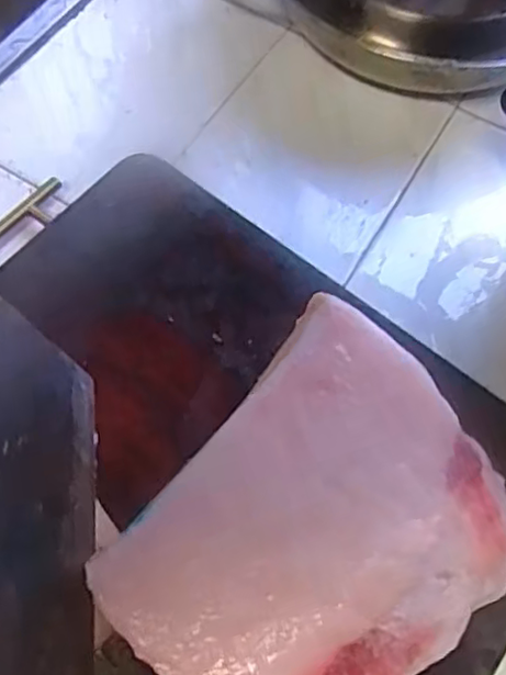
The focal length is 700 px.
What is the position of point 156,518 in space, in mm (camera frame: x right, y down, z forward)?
(-34, 63, 255)

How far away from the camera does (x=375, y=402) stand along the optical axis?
265 mm

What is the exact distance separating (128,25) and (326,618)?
18.64 inches

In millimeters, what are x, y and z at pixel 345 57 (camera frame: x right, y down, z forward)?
(66, -199, 477)

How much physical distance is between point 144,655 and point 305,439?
9.1 cm

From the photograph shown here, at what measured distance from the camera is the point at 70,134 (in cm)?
50.1

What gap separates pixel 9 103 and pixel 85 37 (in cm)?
8.7

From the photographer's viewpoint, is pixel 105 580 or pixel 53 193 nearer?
pixel 105 580

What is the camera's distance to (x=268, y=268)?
0.428m

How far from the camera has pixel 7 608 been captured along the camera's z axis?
22.7 centimetres

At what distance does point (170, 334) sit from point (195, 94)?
216mm

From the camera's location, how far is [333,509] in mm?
255

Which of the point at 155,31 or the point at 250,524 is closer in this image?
the point at 250,524

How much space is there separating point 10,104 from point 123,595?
38.8 cm

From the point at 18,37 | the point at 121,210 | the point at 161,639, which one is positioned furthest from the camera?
the point at 18,37

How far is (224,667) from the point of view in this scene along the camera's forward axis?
0.816 feet

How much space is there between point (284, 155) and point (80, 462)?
287 mm

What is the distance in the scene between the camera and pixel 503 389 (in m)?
0.401

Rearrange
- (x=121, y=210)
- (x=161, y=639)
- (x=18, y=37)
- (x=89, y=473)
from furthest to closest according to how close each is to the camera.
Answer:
(x=18, y=37) → (x=121, y=210) → (x=89, y=473) → (x=161, y=639)

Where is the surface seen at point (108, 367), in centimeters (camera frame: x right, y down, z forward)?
(-8.2, 1.6, 40.3)

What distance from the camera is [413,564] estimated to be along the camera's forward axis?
26.0 cm

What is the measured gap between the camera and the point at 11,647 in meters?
0.226
